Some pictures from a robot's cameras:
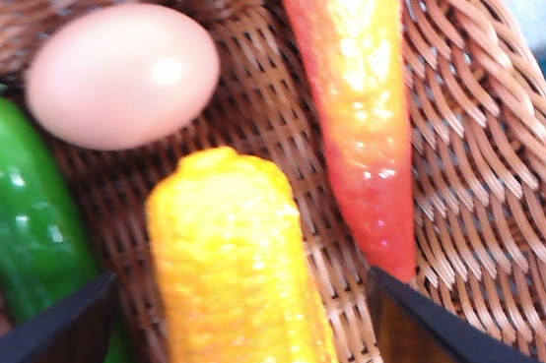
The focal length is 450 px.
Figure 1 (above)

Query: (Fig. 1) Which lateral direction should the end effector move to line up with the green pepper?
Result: Left.
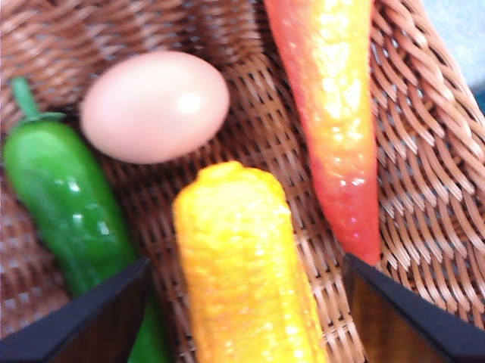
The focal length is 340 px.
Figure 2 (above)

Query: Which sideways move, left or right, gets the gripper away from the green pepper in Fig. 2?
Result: Right.
